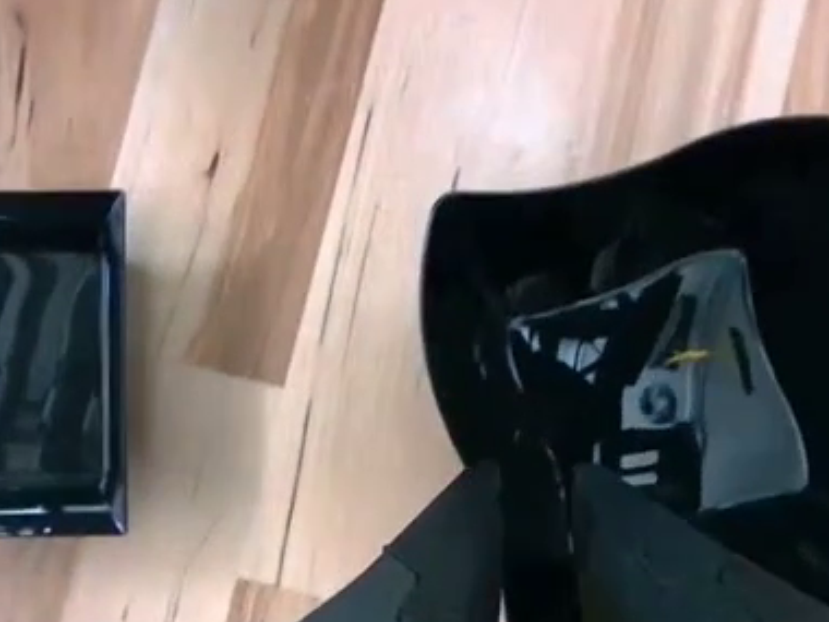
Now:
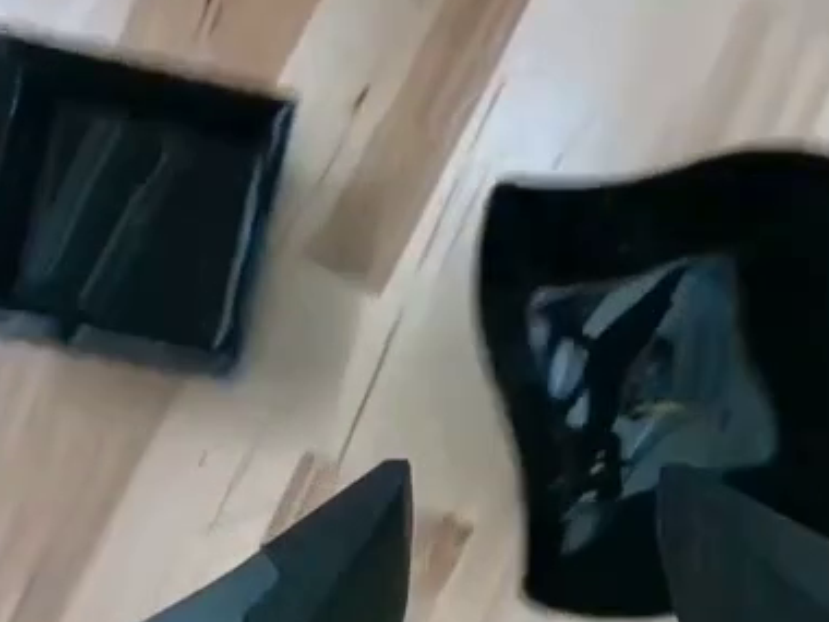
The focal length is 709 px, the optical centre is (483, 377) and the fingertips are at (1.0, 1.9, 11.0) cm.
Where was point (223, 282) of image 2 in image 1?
[96, 416]
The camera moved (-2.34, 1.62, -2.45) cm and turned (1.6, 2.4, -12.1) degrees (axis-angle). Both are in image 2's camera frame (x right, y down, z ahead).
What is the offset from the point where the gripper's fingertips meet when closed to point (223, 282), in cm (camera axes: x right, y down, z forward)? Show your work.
Same point in image 1: (96, 416)
Lens distortion: small
With the camera's turn undone = (96, 416) rotated by (-1.6, -2.4, 12.1) degrees = (55, 350)
Parallax in x = 55 − 223 = -168 px
Pixels from centre = 55 − 483 = -428 px
Depth = (focal length × move right − pixels from centre × move ahead) / parallax = (709 × (-2.34) − (-428) × (-2.45)) / (-168) = (-1659.06 − 1048.6) / (-168) = -2707.66 / (-168) = 16.1 cm
Right of the camera = (x − centre x) × depth / focal length = (223 − 483) × 16.1 / 709 = -5.9 cm
Down from the camera = (y − centre y) × depth / focal length = (282 − 377) × 16.1 / 709 = -2.2 cm
Offset = (right, down, depth) − fingertips = (-5.9, -2.2, 16.1) − (1.0, 1.9, 11.0) = (-6.9, -4.1, 5.1) cm
Would closing now pinch that exact spot? no
